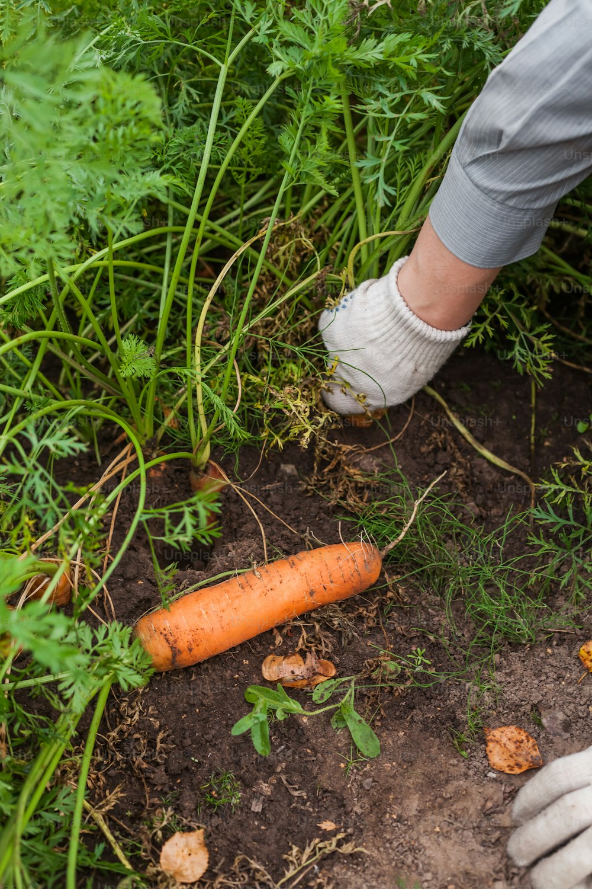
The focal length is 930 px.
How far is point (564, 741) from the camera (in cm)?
58.2
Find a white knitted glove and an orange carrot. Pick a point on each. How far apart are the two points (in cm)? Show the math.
White knitted glove: pixel (380, 347), depth ≈ 68.3 cm
Orange carrot: pixel (255, 604), depth ≈ 63.1 cm
Gap in the image plane ≈ 20.2 cm
Depth gap = 68.3 - 63.1 = 5.2 cm
Straight-line distance = √(gap in the image plane² + depth gap²) = √(20.2² + 5.2²) = 20.9 cm
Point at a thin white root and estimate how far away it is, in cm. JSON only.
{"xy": [412, 517], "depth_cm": 64.4}
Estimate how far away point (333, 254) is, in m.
0.73
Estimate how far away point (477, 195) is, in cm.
58.7
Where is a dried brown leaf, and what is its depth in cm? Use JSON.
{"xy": [296, 670], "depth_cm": 61.1}
